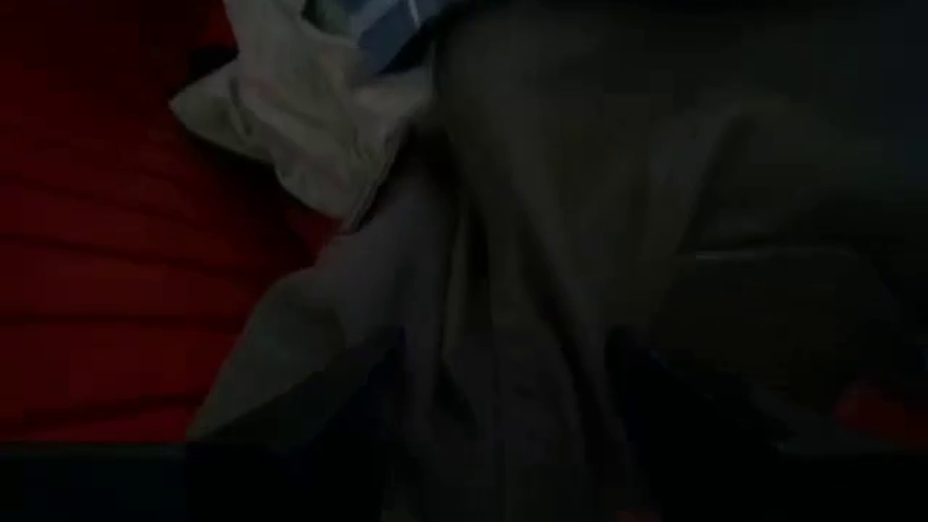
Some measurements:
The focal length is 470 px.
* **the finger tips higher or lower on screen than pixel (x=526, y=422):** higher
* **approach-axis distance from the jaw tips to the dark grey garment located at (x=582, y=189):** 26 millimetres
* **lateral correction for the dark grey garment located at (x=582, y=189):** right
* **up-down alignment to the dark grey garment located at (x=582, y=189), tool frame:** up: 31 millimetres
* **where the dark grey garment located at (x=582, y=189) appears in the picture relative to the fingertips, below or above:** above
